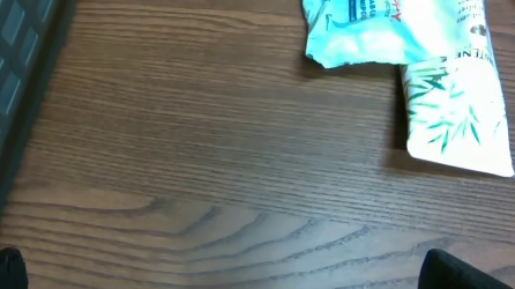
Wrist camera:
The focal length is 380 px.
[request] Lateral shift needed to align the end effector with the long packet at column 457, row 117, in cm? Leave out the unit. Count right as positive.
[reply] 14.5
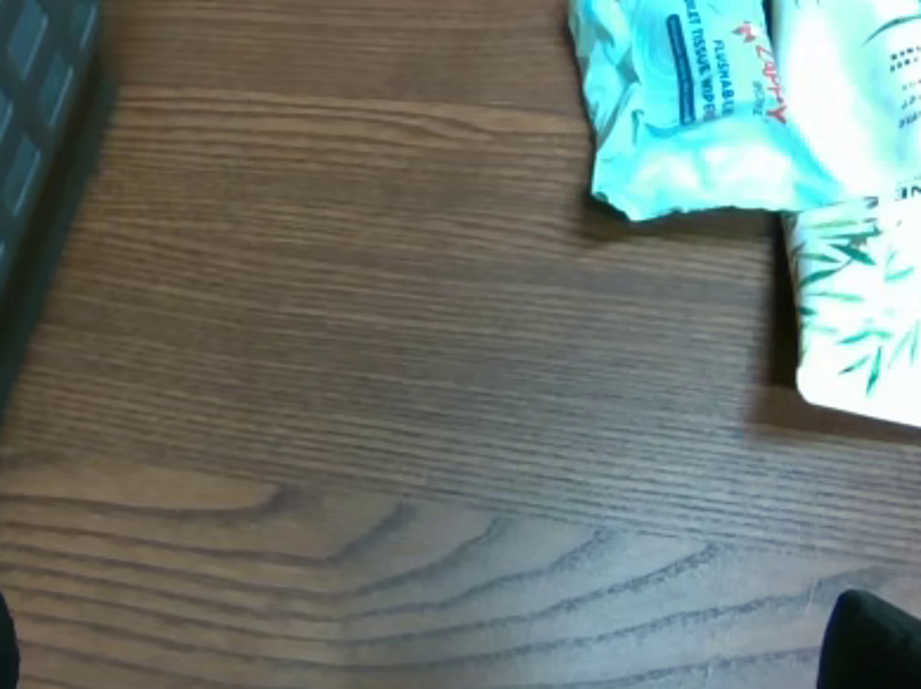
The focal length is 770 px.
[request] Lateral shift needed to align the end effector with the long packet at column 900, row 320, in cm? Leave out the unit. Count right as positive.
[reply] 14.5
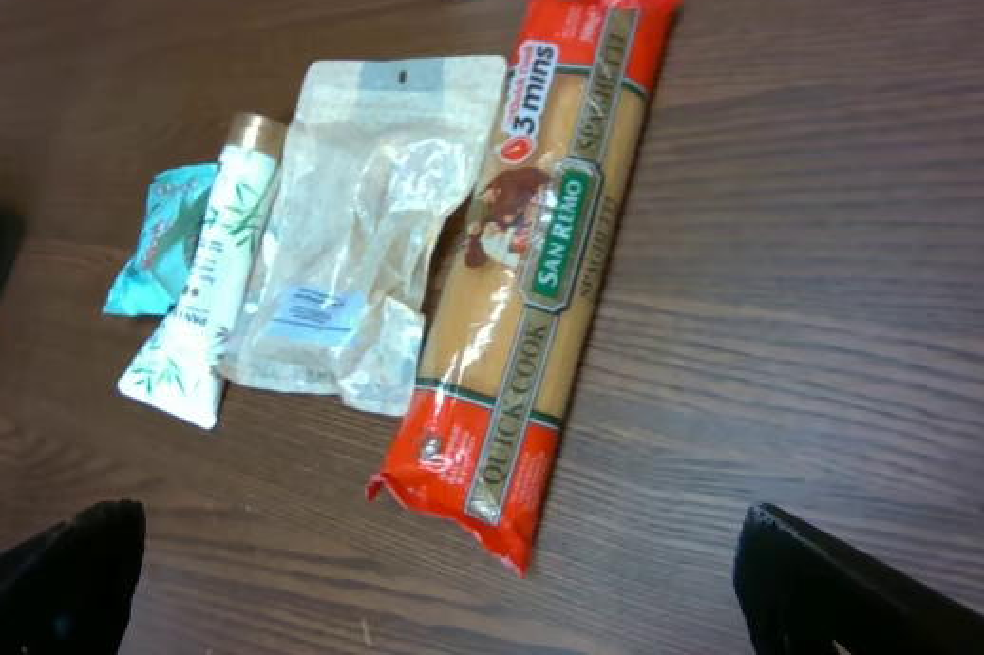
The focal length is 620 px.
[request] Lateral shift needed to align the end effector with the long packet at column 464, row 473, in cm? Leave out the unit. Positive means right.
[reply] 1.2
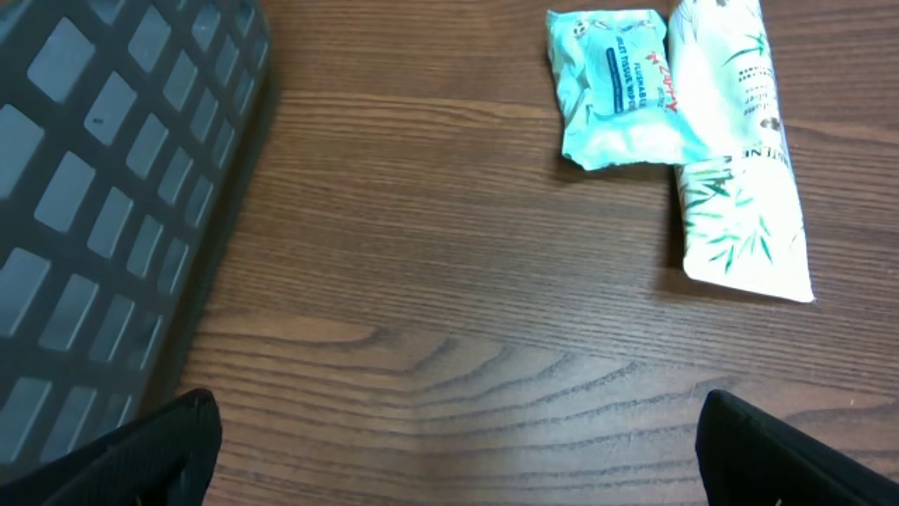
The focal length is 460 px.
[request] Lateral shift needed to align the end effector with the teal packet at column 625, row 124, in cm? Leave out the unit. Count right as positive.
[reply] 9.6
